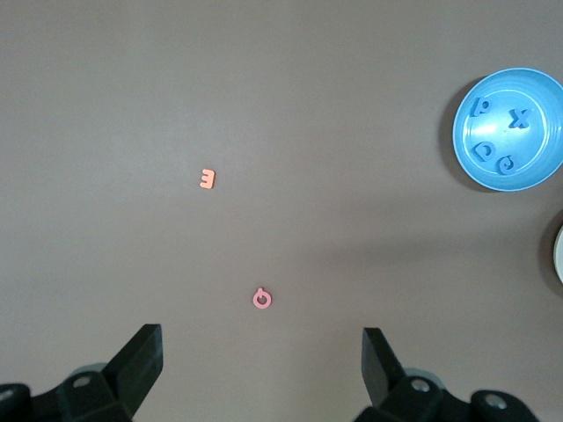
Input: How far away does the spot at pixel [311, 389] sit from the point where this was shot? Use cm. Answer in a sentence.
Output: The spot at pixel [311, 389] has a depth from the camera of 64.6 cm.
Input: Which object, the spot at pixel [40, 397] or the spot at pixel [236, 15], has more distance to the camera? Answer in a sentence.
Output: Comparing the spot at pixel [40, 397] with the spot at pixel [236, 15], the object at greater depth is the spot at pixel [236, 15].
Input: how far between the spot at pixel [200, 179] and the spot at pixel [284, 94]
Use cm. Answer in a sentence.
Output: The distance separating the spot at pixel [200, 179] and the spot at pixel [284, 94] is roughly 20.8 cm.
